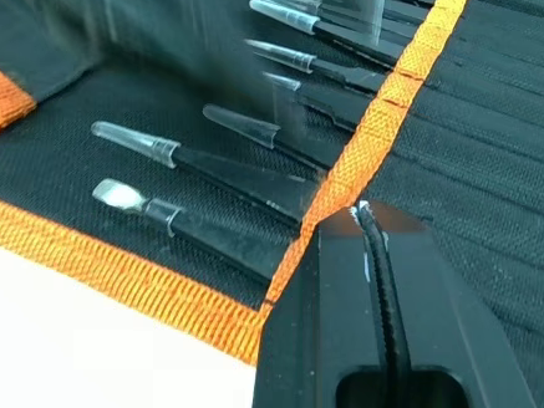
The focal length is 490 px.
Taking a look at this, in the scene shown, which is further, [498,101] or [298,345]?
[498,101]

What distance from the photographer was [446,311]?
0.205ft

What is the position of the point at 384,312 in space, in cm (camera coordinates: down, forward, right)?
(1.5, 6.5, 1.5)

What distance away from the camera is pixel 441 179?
0.121m

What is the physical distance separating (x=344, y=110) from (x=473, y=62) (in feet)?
0.159

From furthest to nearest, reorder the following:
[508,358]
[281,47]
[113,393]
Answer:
[281,47]
[113,393]
[508,358]

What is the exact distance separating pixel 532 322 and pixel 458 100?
0.069 metres

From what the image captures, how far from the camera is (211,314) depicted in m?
0.106

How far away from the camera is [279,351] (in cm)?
6.2

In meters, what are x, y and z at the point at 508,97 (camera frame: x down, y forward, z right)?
(-0.031, 0.138, 0.070)

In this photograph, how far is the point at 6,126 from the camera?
0.465 feet

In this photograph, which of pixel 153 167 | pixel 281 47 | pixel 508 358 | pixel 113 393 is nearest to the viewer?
pixel 508 358

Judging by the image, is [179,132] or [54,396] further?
[179,132]

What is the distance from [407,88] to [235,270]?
7.5 cm

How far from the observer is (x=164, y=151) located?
0.429 ft

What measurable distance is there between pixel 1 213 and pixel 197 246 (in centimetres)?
5.0

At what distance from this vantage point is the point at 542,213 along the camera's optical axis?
0.112m

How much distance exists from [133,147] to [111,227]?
0.079 feet

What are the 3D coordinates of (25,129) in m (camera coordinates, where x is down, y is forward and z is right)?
(-0.021, 0.140, -0.068)

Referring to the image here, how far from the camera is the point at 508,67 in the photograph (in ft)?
0.479

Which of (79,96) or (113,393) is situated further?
(79,96)

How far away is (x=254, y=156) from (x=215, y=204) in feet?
0.057

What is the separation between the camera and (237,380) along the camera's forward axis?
3.86 inches
